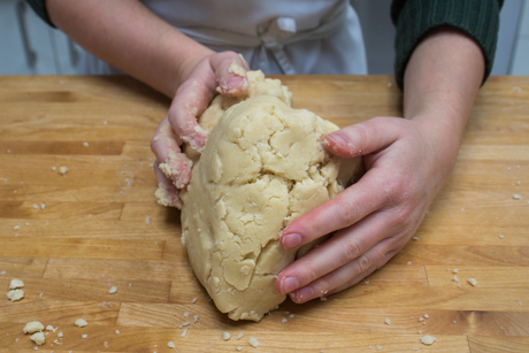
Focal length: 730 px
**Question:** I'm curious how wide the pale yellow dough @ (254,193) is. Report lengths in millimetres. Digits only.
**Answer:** 121

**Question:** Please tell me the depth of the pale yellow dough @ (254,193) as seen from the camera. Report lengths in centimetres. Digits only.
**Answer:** 65.3

